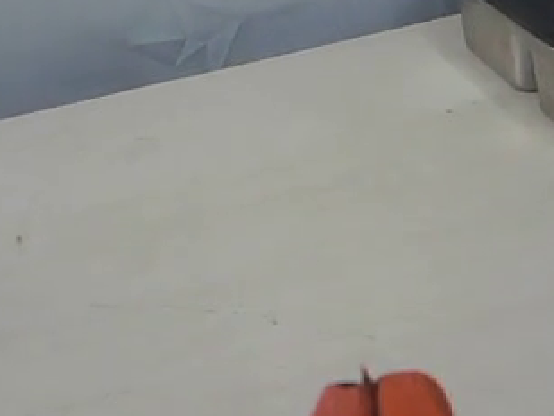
<question>Checking: how far is the surface at (76, 316) from my camera right now in millimeters?</question>
<answer>Its depth is about 450 mm.</answer>
<question>The surface at (268, 95) nearer to the lens than the surface at (493, 178)? (Y/N)</question>
<answer>N</answer>
<question>For this image, determine the depth of the surface at (285, 355). (in millimeters)</question>
<answer>394 mm from the camera.</answer>
